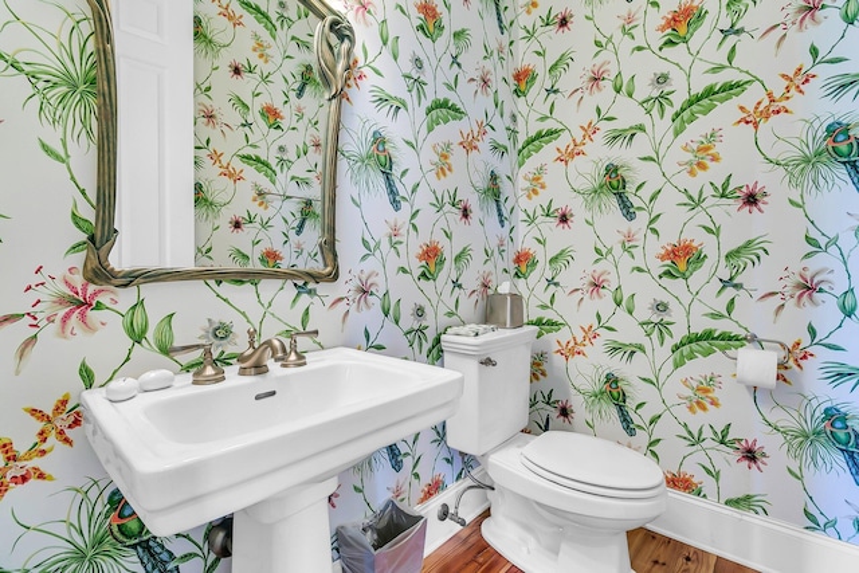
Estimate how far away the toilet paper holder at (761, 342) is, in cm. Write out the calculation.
Endpoints: (721, 352), (790, 359)
Actual size ≈ 24.0 cm
Size in the image = √((790 − 721)² + (359 − 352)²) = 69 px
Focal length ≈ 390 px
Distance from the camera = focal length × actual size / size in the image = 390 × 24.0 / 69 = 135.7 cm
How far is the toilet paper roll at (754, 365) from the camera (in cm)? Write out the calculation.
Endpoints: (736, 367), (777, 367)
Actual size ≈ 14.2 cm
Size in the image = 777 − 736 = 41 px
Distance from the camera = focal length × actual size / size in the image = 390 × 14.2 / 41 = 135.1 cm
